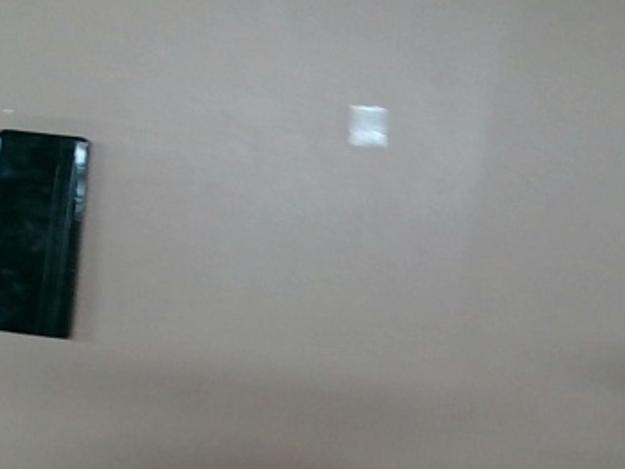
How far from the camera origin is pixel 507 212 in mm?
552

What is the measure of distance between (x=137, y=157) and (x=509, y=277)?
12.02 inches

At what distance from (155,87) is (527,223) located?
1.007ft

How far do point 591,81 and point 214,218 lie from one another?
0.309 metres

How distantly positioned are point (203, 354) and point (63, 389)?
0.116 metres

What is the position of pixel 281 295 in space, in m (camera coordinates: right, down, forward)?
(-0.025, 0.048, 0.546)

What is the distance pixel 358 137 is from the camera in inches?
21.56

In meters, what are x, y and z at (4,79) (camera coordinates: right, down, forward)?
(-0.239, -0.119, 0.538)

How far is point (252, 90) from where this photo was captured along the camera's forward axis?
0.545 m

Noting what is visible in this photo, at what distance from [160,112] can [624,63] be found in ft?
1.173

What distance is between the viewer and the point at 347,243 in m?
0.548

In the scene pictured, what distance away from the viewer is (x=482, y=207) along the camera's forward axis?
0.552 m

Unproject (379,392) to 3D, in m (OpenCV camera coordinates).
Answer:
(0.053, 0.126, 0.549)

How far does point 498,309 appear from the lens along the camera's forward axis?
1.813 feet

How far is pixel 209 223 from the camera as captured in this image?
544 millimetres

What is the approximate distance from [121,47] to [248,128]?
0.379 ft

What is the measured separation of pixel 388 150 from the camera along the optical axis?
0.549 meters

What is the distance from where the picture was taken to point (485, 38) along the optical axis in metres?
0.551
